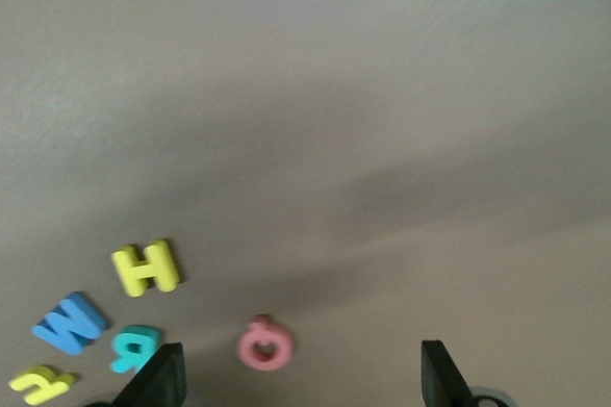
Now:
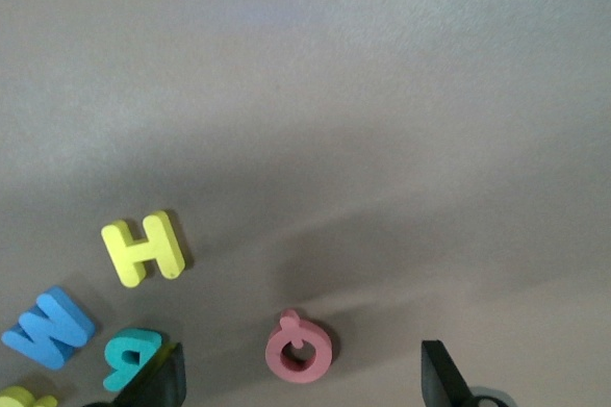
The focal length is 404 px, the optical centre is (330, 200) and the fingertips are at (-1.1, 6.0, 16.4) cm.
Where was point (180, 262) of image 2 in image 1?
[176, 279]
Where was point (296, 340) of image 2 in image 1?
[264, 339]
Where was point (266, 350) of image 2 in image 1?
[239, 347]
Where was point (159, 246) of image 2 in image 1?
[159, 267]
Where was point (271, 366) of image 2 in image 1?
[242, 360]
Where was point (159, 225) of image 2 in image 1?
[160, 252]
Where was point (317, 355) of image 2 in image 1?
[281, 349]
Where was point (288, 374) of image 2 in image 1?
[257, 364]
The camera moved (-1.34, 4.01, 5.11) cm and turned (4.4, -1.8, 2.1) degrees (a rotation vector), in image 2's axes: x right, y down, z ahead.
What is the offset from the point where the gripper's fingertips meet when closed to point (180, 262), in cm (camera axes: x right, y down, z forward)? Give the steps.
In image 1: (176, 279)
Lens distortion: small
Without the rotation = (176, 279) rotated by (-4.4, 1.8, -2.1) degrees = (191, 316)
Parallax in y = 316 - 262 = 54 px
Pixels from centre = 316 - 200 = 116 px
Depth = (focal length × move down - pixels from centre × move ahead) / parallax = (404 × 4.01 - 116 × 5.11) / 54 = (1620.04 - 592.76) / 54 = 1027.28 / 54 = 19.0 cm
Right of the camera = (x - centre x) × depth / focal length = (180 - 330) × 19.0 / 404 = -7.1 cm
Down from the camera = (y - centre y) × depth / focal length = (262 - 200) × 19.0 / 404 = 2.9 cm
Offset = (right, down, depth) - fingertips = (-7.1, 2.9, 19.0) - (-1.1, 6.0, 16.4) = (-6.0, -3.1, 2.6) cm
Between the fingers? no
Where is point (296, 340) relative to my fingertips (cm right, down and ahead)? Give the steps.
In image 1: (264, 339)
Lens distortion: small
Without the rotation = (264, 339) rotated by (-4.4, 1.8, -2.1) degrees = (281, 376)
Parallax in y = 376 - 340 = 36 px
Pixels from centre = 376 - 200 = 176 px
Depth = (focal length × move down - pixels from centre × move ahead) / parallax = (404 × 4.01 - 176 × 5.11) / 36 = (1620.04 - 899.36) / 36 = 720.68 / 36 = 20.0 cm
Right of the camera = (x - centre x) × depth / focal length = (296 - 330) × 20.0 / 404 = -1.7 cm
Down from the camera = (y - centre y) × depth / focal length = (340 - 200) × 20.0 / 404 = 6.9 cm
Offset = (right, down, depth) - fingertips = (-1.7, 6.9, 20.0) - (-1.1, 6.0, 16.4) = (-0.6, 0.9, 3.6) cm
Between the fingers? no
